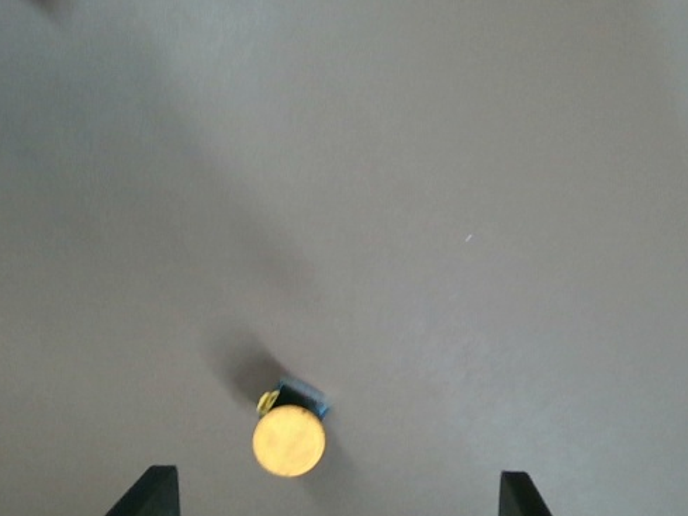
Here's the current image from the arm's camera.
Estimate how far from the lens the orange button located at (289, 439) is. approximately 11.3in
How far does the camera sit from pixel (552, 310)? approximately 14.6in
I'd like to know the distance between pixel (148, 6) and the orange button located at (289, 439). approximately 10.8in
